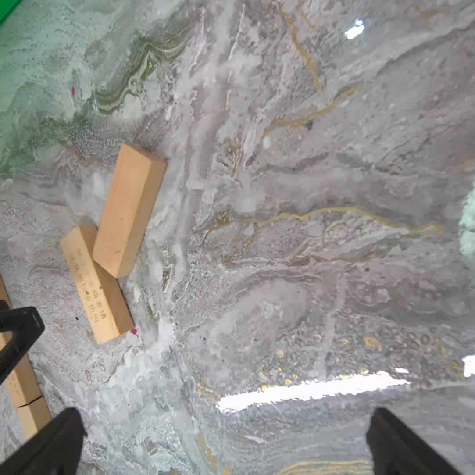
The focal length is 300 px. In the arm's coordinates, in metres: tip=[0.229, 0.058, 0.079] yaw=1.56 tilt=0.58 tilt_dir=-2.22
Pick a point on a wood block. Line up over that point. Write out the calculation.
Wood block: pixel (97, 286)
Spot straight below the gripper: (285, 343)
Gap right in the picture ≈ -0.124 m
Gap up in the picture ≈ 0.019 m
Picture right, in the arm's axes = (cos(yaw), sin(yaw)) = (cos(1.56), sin(1.56)) = (0.011, 1.000)
Picture up, in the arm's axes = (-sin(yaw), cos(yaw)) = (-1.000, 0.011)
Move = gap right * picture right + gap up * picture up = -0.124 * (0.011, 1.000) + 0.019 * (-1.000, 0.011) = (-0.020, -0.124) m
New position = tip + move = (0.229, 0.058) + (-0.020, -0.124) = (0.209, -0.066) m
Distance to move = sqrt((-0.020)^2 + (-0.124)^2) = 0.126 m
Lined up already (within 0.02 m)? 0.126 >= 0.02, so no
